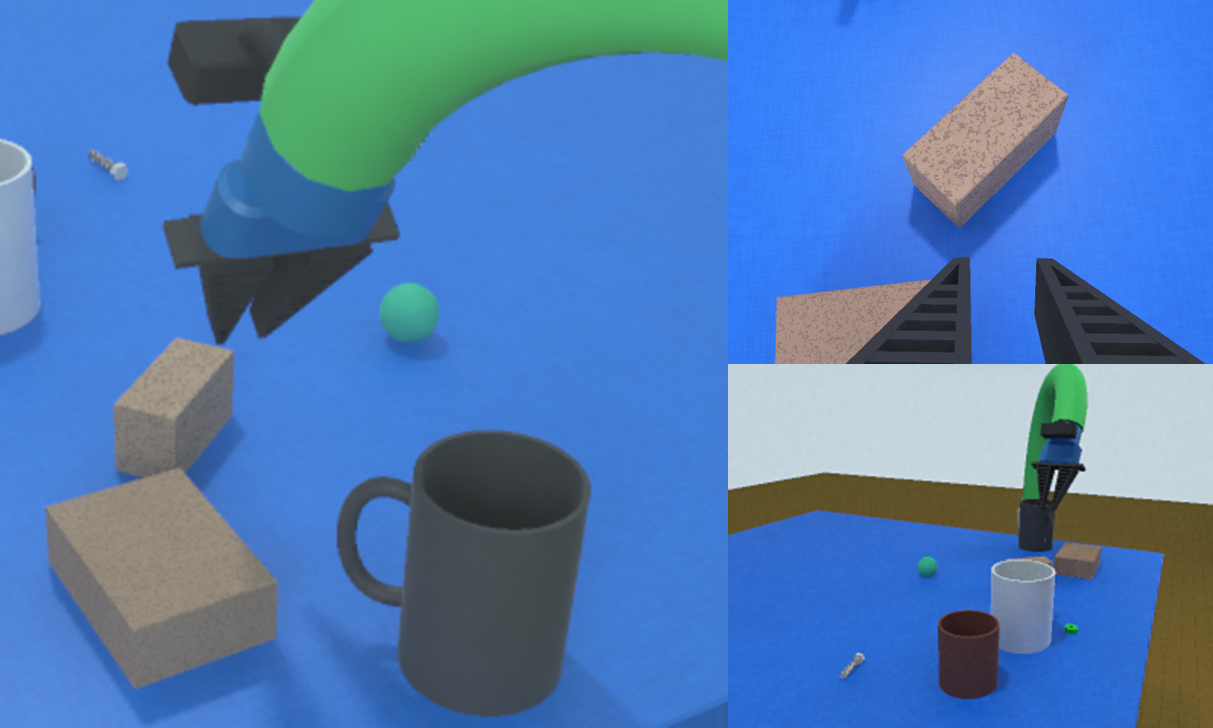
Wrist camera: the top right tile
Q: Work out which of pixel x=1116, y=200 and the box at pixel x=986, y=138 is closer to the camera.
[A] pixel x=1116, y=200
[B] the box at pixel x=986, y=138
A: B
Q: What's the 3D distance pixel x=853, y=270 to the box at pixel x=986, y=138?
[A] 104 mm
[B] 60 mm
A: A
Q: Taking depth into account, what's the distance between pixel x=890, y=155 and pixel x=907, y=71?
[A] 128 mm
[B] 59 mm
[C] 278 mm
A: B
Q: How far away from the viewer does pixel x=968, y=119 sit?
[A] 242 mm
[B] 400 mm
A: A
Q: Is it pixel x=1075, y=226 or pixel x=1085, y=28 that's closer to the camera?
[A] pixel x=1085, y=28
[B] pixel x=1075, y=226
A: B
Q: Tell me how far it is between pixel x=1075, y=226 and pixel x=968, y=119.
[A] 19 mm
[B] 41 mm
[C] 87 mm
A: C
